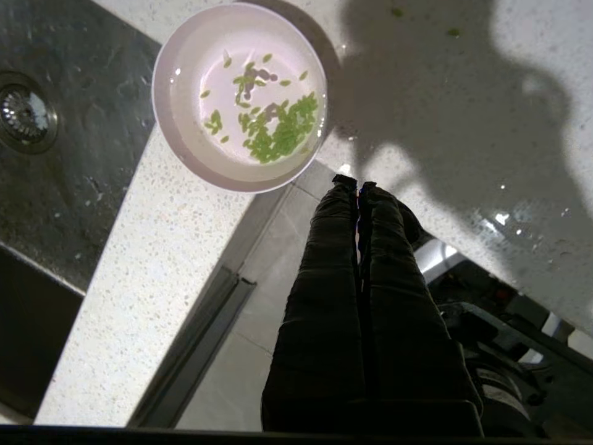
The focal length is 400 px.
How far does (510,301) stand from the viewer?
314 millimetres

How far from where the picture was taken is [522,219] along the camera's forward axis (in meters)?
0.285

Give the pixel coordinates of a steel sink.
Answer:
(24, 154)

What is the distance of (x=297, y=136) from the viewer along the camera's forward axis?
0.965 ft

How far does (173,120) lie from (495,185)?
0.237 meters

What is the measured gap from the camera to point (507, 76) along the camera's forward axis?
0.259 meters

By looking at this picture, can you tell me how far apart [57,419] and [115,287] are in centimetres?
21.6

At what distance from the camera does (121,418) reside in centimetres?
45.7

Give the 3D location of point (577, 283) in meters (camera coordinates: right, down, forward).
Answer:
(0.214, 0.046, 0.293)

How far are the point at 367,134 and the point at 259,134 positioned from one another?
8.0cm

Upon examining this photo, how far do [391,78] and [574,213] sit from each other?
0.529 ft

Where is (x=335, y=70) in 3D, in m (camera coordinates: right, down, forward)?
(0.028, -0.108, 0.286)

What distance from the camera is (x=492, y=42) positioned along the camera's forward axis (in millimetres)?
255

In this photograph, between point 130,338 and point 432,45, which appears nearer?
point 432,45

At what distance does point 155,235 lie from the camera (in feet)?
1.199

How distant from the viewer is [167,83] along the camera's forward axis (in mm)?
284

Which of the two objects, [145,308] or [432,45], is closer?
[432,45]

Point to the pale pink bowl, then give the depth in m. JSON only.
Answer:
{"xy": [181, 130], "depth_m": 0.298}
